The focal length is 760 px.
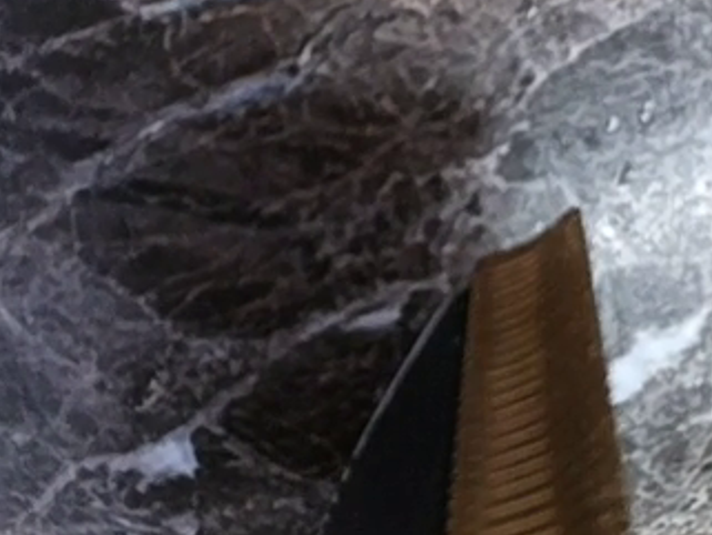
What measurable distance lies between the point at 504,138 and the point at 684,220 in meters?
0.024

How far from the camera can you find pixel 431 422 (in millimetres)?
68

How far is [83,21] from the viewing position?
0.224ft

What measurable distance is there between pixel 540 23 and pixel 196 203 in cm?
3.9

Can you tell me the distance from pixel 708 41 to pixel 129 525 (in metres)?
0.092

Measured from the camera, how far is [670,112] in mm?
76

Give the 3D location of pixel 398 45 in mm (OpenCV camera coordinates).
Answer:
(4, -21, 71)

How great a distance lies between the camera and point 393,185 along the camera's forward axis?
7.7 centimetres

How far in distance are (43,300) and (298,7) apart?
0.042 meters

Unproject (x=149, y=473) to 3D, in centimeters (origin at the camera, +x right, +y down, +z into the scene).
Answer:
(-2.6, 2.6, 9.1)

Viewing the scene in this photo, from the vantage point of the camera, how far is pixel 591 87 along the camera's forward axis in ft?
0.243

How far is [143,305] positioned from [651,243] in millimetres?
57

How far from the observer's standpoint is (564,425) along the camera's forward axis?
2.36 inches

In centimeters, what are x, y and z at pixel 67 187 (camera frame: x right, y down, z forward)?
(-3.0, -0.8, 7.5)

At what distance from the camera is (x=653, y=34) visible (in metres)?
0.072

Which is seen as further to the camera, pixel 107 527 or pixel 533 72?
pixel 107 527

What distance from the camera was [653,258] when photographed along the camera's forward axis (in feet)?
0.273

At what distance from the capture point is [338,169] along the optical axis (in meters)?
0.076

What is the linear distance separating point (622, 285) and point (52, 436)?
0.071 metres
